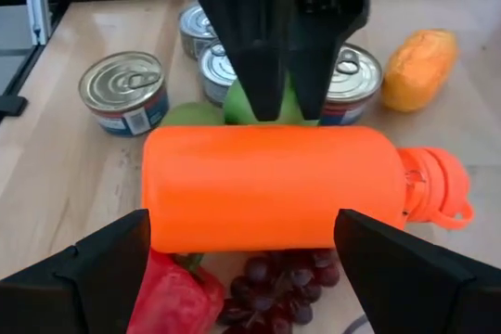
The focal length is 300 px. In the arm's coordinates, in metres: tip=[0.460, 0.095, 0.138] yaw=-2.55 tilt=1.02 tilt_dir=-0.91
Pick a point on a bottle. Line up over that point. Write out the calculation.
Bottle: pixel (271, 186)
Going straight down, the gripper lands at: (245, 297)
Offset right in the image ≈ 0.016 m
Offset up in the image ≈ 0.033 m
Image right, in the arm's axes = (cos(yaw), sin(yaw)) = (cos(-2.55), sin(-2.55)) = (-0.830, -0.558)
Image up, in the arm's axes = (-sin(yaw), cos(yaw)) = (0.558, -0.830)
Move = offset right × image right + offset up × image up = 0.016 × (-0.830, -0.558) + 0.033 × (0.558, -0.830) = (0.005, -0.036) m
Target = tip + move = (0.460, 0.095) + (0.005, -0.036) = (0.465, 0.059) m
Length of the move = √(0.005² + (-0.036)²) = 0.036 m
Already lined up (within 0.02 m)? 0.036 ≥ 0.02, so no
